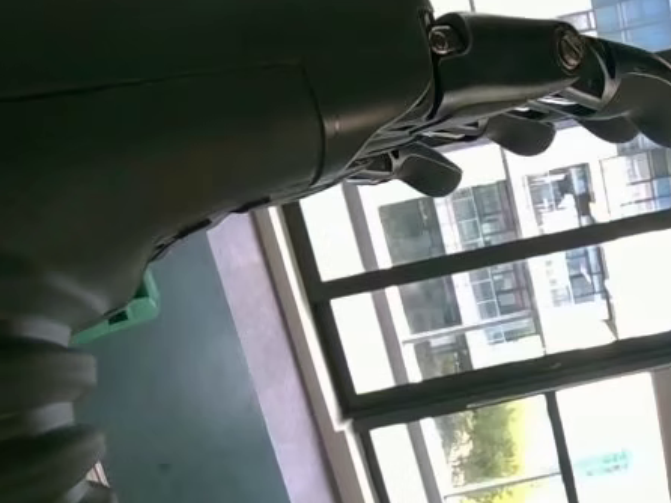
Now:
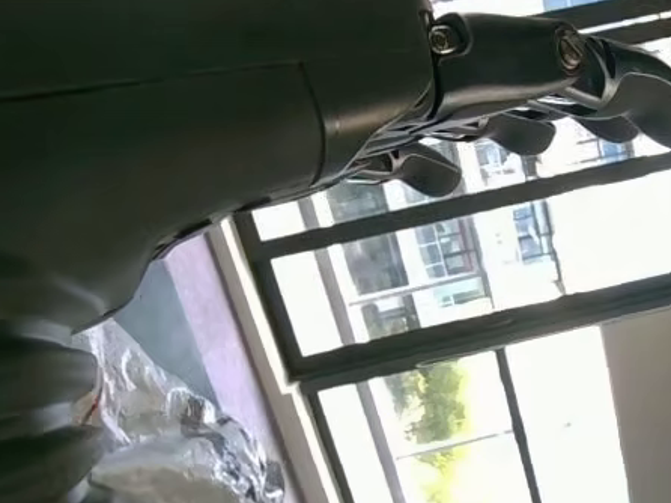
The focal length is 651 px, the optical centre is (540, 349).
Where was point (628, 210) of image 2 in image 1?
out of view
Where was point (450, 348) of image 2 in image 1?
[501, 390]
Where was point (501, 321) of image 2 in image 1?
[552, 365]
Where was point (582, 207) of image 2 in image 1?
[636, 252]
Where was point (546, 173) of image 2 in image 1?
[601, 217]
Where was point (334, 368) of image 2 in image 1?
[387, 406]
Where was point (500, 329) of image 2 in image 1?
[550, 372]
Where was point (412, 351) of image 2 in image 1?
[464, 393]
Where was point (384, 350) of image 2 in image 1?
[436, 390]
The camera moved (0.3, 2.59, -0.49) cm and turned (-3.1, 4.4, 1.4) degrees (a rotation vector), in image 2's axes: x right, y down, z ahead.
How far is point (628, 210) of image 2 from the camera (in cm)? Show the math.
Same point in image 1: out of view, so can't triangulate
Estimated depth ~ 204.8 cm
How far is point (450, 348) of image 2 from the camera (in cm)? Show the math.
Same point in image 1: (501, 390)
Lens distortion: small
Corrected for the turn = (501, 390) rotated by (3.1, -4.4, -1.4) degrees = (451, 356)
Parallax in y = 356 - 348 = 8 px, too small to triangulate
Estimated depth ~ 207.7 cm
